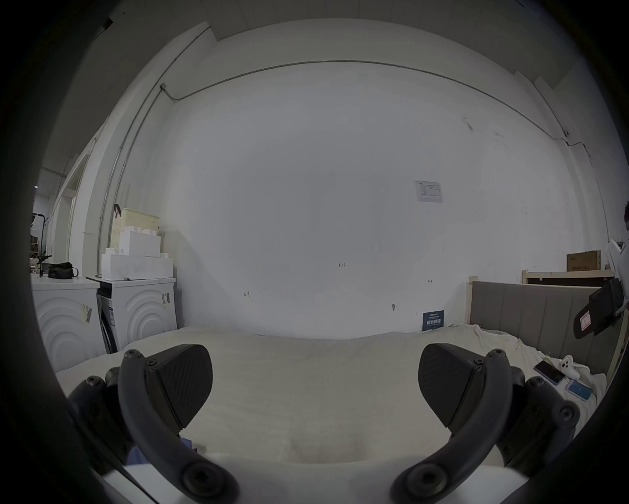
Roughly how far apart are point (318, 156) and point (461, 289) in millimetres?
1413

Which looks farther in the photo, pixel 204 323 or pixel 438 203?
pixel 204 323

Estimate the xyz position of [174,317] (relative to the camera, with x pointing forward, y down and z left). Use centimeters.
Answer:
(108.9, 48.8, 105.2)

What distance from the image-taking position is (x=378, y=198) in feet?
3.86

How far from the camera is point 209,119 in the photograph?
4.612 feet

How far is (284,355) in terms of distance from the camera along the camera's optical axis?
0.82 m

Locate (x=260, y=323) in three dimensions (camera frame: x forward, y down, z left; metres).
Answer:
(1.176, 0.483, 0.364)

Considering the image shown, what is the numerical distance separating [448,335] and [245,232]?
147.2 centimetres

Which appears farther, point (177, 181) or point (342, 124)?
point (177, 181)

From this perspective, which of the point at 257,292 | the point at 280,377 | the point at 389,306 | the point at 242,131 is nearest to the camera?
the point at 280,377

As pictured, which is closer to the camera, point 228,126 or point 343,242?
point 343,242

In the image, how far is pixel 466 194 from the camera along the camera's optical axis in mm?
1108

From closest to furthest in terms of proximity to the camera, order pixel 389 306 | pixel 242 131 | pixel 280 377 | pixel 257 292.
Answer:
1. pixel 280 377
2. pixel 389 306
3. pixel 257 292
4. pixel 242 131

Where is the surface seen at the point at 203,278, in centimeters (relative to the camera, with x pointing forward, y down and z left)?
(125.4, 19.7, 84.0)

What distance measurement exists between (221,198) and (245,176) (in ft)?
0.81

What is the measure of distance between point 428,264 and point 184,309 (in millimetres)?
1876

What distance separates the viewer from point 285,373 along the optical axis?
0.64 m

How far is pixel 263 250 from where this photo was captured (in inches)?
48.11

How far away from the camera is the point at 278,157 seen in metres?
1.27

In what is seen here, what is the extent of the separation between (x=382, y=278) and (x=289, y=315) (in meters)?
0.64

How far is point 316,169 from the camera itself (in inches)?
48.54

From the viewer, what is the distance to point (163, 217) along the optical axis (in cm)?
135.5

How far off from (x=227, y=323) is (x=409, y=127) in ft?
6.87
